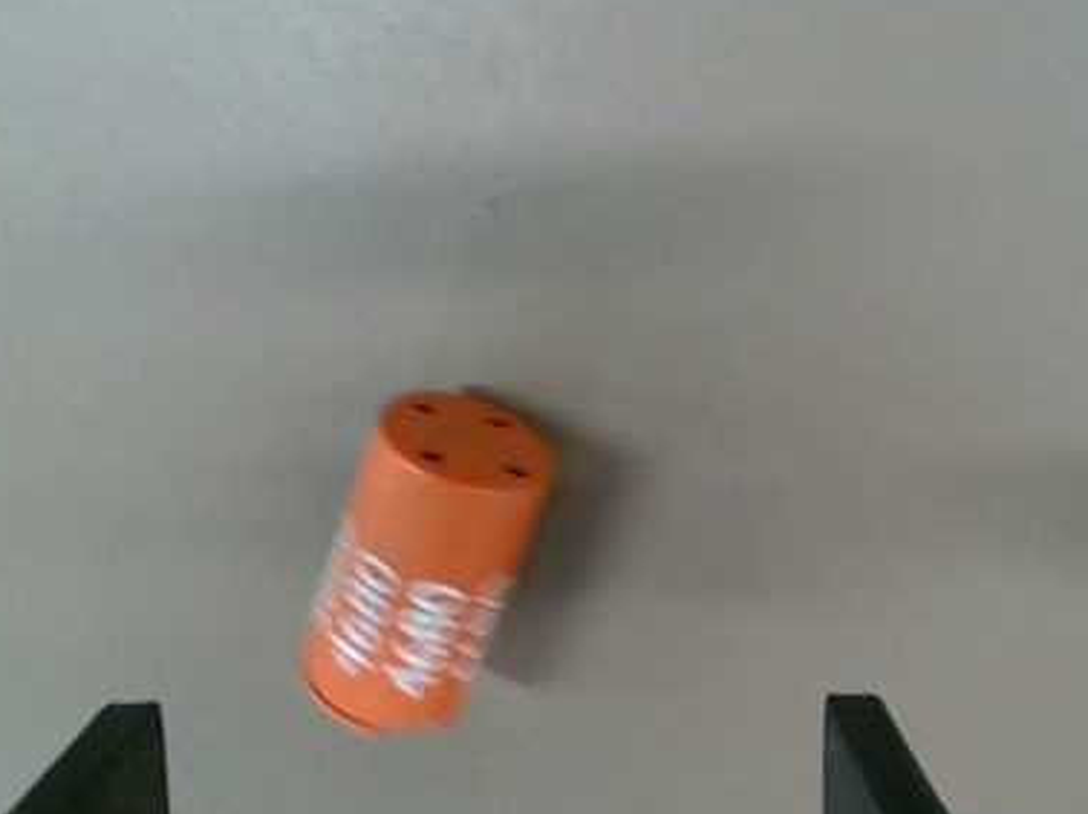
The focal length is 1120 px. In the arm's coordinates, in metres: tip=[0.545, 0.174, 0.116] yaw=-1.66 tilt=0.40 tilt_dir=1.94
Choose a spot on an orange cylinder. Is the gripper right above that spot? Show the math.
Orange cylinder: at (451, 492)
Where the gripper would land: (708, 424)
Offset right in the picture: about -0.051 m
Offset up in the picture: about -0.007 m
Picture right, in the arm's axes = (cos(yaw), sin(yaw)) = (cos(-1.66), sin(-1.66)) = (-0.089, -0.996)
Picture up, in the arm's axes = (-sin(yaw), cos(yaw)) = (0.996, -0.089)
Move = offset right * picture right + offset up * picture up = -0.051 * (-0.089, -0.996) + (-0.007) * (0.996, -0.089) = (-0.002, 0.051) m
New position = tip + move = (0.545, 0.174) + (-0.002, 0.051) = (0.543, 0.225) m
Length of the move = sqrt((-0.002)^2 + 0.051^2) = 0.051 m
Lined up (within 0.02 m)? 0.051 >= 0.02, so no
